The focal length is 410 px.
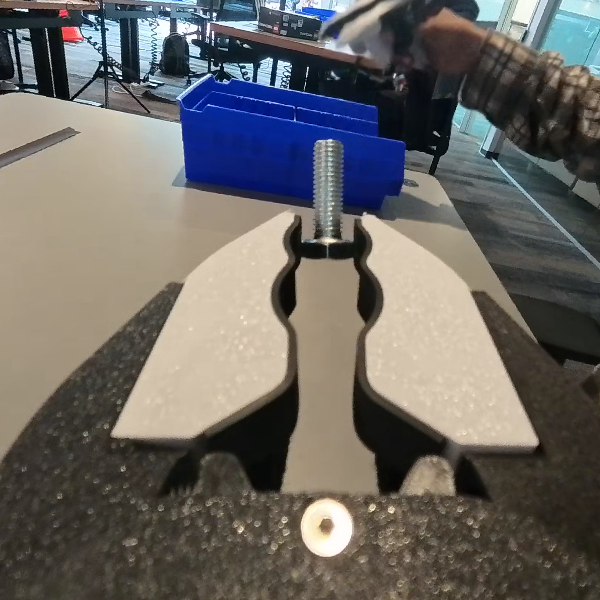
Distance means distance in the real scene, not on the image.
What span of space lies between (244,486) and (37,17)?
3014 millimetres

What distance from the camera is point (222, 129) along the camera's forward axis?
18.82 inches

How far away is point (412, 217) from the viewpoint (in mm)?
555

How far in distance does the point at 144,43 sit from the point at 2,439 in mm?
5519

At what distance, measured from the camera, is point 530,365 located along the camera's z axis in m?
0.07

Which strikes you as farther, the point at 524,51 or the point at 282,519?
the point at 524,51

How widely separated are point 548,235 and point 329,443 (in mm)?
2879

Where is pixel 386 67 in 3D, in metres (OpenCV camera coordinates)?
(0.110, -0.294, 0.469)

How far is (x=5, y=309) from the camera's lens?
0.30 meters

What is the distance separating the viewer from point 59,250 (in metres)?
0.37

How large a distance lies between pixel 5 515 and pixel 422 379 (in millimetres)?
64

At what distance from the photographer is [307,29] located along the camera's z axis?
1.71m

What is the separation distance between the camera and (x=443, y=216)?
1.877 ft

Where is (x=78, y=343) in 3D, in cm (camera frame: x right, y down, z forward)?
(-14.6, 2.6, 29.0)

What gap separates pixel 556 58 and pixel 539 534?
1.860ft

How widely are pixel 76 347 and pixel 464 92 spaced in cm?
49.9

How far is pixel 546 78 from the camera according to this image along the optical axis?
424 millimetres

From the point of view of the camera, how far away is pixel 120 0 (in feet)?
9.19

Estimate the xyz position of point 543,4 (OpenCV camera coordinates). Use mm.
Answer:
(2150, -2607, 3100)
